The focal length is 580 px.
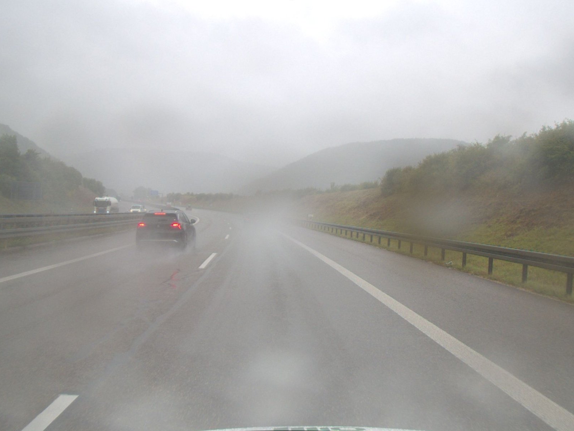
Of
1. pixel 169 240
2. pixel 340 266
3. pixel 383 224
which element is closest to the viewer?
pixel 340 266

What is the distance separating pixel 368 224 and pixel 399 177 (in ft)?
34.9

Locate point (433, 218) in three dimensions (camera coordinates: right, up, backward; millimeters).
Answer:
(9236, -170, -36560)

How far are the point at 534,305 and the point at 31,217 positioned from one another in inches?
1043

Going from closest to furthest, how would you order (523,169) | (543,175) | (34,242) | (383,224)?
1. (34,242)
2. (543,175)
3. (523,169)
4. (383,224)

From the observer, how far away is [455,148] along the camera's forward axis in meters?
45.7

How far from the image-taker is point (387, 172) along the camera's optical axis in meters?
62.0

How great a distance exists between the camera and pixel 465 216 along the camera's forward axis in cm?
3206

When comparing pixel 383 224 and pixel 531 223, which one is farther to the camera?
pixel 383 224

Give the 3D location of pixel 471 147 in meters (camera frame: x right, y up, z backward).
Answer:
(12.63, 4.44, -39.59)

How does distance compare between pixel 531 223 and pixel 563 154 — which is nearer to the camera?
pixel 531 223

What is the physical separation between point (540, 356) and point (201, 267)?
11059mm

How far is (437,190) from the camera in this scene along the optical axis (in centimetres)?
4619

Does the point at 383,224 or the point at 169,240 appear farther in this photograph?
the point at 383,224

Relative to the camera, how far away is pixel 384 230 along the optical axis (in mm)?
43288

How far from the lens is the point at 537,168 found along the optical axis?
29.3 metres

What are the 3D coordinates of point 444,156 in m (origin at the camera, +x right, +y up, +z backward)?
(13.01, 4.62, -47.79)

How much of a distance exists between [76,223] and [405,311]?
2720cm

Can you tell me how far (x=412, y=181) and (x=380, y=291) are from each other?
40771 mm

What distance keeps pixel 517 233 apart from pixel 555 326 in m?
16.3

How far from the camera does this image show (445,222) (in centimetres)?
3374

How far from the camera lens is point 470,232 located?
92.5 ft

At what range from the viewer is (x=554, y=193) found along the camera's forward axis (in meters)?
26.2
